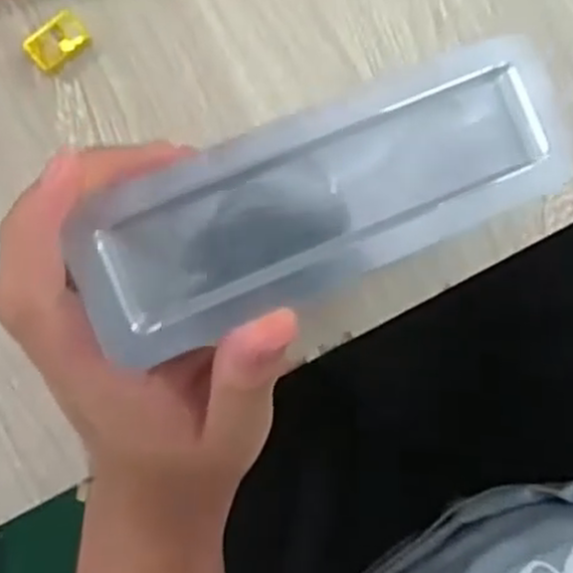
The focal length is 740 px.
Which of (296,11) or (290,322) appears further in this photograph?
(296,11)

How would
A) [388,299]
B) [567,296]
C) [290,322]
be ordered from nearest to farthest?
[290,322] < [388,299] < [567,296]

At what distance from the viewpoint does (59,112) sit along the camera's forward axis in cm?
33.2

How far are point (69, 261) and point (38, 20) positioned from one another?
188mm

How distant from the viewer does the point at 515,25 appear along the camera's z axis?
335 millimetres

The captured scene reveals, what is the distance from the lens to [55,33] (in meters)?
0.324

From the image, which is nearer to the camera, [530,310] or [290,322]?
[290,322]

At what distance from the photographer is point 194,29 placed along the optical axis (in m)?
0.334

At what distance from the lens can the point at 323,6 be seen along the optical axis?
1.099 ft

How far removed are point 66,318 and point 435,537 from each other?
1.090 ft

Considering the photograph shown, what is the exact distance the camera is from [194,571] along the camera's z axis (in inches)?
11.61

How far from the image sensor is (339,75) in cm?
33.2

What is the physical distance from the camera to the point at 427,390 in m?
0.507

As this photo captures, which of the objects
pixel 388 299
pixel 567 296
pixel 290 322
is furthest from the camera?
pixel 567 296

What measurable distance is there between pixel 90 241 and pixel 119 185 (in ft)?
0.058

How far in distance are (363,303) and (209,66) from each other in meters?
0.128

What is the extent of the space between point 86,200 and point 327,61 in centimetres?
17.4

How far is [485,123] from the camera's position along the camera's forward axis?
0.731 ft

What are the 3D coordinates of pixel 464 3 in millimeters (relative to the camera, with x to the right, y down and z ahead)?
(85, -134, 337)

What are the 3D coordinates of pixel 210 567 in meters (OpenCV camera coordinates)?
(-0.030, 0.111, 0.311)

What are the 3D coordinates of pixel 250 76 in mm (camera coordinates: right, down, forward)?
(-16, -97, 332)

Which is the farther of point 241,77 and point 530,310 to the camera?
point 530,310

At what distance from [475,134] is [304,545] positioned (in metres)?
0.349
